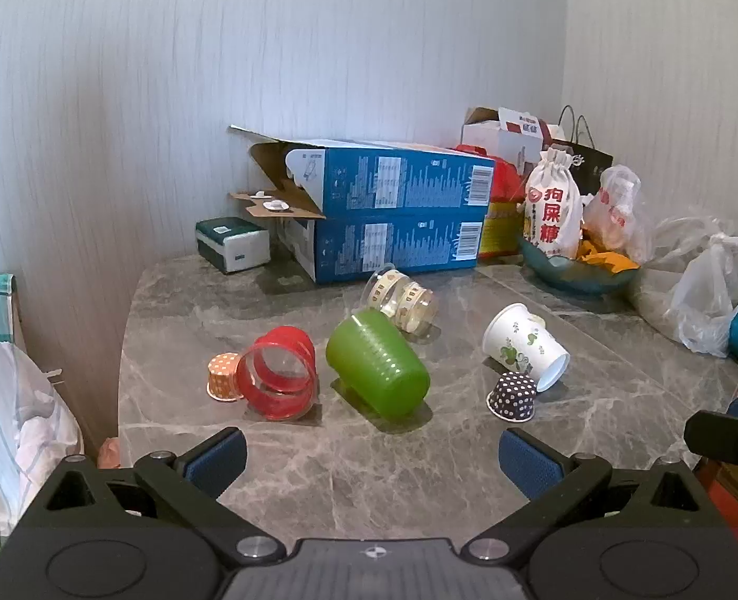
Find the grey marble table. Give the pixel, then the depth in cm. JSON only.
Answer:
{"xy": [372, 473], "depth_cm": 27.3}

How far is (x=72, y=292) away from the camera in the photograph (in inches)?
23.35

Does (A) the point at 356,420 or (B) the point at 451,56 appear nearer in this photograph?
(A) the point at 356,420

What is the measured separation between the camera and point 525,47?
2.732ft

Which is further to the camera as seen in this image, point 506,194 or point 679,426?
point 506,194

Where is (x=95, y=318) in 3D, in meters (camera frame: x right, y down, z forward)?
(-0.538, 0.021, 0.636)

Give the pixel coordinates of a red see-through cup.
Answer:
[280, 373]

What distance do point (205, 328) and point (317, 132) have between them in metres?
0.461

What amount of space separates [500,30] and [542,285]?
678mm

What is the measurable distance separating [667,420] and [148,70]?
90.4 cm

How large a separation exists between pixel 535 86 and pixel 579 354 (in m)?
0.832

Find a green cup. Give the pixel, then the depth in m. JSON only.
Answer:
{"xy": [377, 363], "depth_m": 0.317}

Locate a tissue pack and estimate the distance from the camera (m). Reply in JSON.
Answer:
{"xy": [233, 245], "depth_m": 0.586}

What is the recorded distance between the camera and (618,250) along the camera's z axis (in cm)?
57.1

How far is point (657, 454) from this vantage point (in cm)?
28.2

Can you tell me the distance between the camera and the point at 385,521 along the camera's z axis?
234 millimetres

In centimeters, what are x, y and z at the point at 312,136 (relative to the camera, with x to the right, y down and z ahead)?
(-10.9, -32.1, 71.7)

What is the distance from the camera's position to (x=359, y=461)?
0.931 ft

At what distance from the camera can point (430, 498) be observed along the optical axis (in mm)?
254

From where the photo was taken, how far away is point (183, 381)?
356 millimetres

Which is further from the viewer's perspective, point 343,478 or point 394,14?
point 394,14
